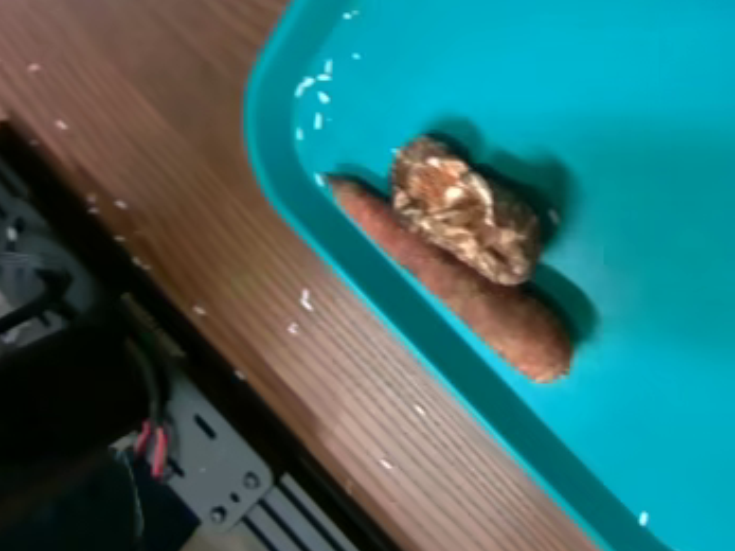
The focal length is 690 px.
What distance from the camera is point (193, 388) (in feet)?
1.189

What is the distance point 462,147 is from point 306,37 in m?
0.077

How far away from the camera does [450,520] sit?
0.338m

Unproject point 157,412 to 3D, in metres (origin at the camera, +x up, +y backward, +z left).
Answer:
(-0.070, -0.375, 0.106)

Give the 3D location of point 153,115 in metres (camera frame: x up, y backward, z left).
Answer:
(0.079, -0.349, 0.103)

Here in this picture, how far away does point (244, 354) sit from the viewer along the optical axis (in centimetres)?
37.4

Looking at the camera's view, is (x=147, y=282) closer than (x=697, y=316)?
No

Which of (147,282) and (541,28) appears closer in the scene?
(541,28)

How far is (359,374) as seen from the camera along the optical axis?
13.25 inches

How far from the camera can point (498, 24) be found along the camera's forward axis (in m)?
0.242

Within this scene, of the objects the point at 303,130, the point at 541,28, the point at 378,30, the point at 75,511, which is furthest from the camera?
the point at 303,130

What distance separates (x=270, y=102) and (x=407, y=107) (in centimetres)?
6.1

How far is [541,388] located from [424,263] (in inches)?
2.88

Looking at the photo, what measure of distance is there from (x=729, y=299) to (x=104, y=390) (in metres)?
0.285

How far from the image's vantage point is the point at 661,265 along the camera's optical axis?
23.9 cm

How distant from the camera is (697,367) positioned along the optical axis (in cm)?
24.5

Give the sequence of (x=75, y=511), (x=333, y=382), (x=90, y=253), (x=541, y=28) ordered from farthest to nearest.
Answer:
(x=90, y=253), (x=333, y=382), (x=541, y=28), (x=75, y=511)

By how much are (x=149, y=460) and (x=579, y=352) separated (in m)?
0.246

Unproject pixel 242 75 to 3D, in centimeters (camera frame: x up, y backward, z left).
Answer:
(9.0, -31.3, 5.5)

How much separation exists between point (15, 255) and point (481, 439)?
0.876ft

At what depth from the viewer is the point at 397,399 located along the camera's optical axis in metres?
0.330

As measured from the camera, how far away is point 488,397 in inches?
11.41

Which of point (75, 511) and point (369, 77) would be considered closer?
point (75, 511)
